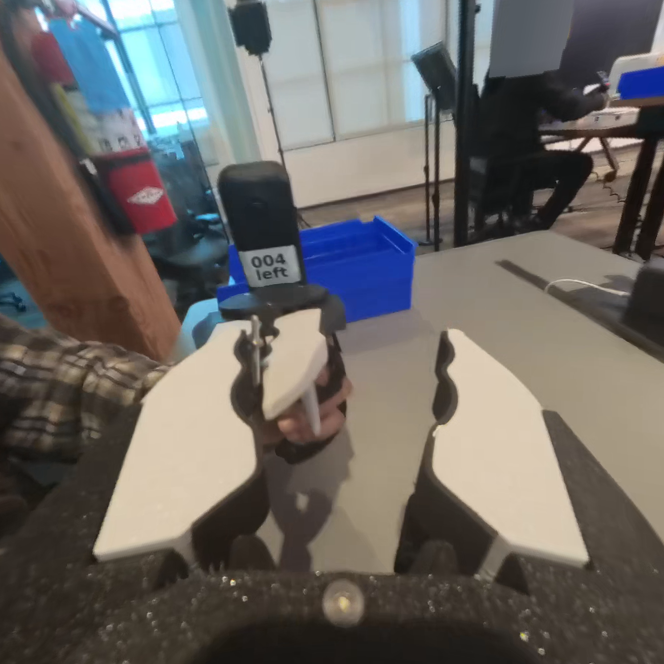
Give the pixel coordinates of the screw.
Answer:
[255, 356]

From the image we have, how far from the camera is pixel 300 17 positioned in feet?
13.86

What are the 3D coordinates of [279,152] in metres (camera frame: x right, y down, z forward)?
(-0.627, -2.139, 4.559)

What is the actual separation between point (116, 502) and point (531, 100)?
2513mm

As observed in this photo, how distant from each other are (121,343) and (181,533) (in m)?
0.81

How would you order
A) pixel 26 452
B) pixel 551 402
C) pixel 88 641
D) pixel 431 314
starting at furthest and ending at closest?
pixel 431 314 > pixel 26 452 > pixel 551 402 > pixel 88 641

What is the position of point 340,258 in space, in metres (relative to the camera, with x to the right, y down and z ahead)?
(0.019, -0.137, 0.701)

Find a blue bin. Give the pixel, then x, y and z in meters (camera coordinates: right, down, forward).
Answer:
(362, 266), at (0.044, -0.088, 0.503)

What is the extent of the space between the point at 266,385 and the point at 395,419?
0.24 meters

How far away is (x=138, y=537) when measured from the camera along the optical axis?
0.194 feet

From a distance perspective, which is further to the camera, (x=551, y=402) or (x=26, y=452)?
(x=26, y=452)

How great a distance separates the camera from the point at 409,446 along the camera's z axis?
1.077ft

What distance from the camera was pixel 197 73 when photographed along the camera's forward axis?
3.90 meters

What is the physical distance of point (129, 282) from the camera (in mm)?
746

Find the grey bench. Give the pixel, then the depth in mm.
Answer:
[497, 344], 444 mm

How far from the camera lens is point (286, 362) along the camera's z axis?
0.533ft

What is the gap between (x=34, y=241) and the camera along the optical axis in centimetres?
66.4

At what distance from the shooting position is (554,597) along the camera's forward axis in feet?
0.16
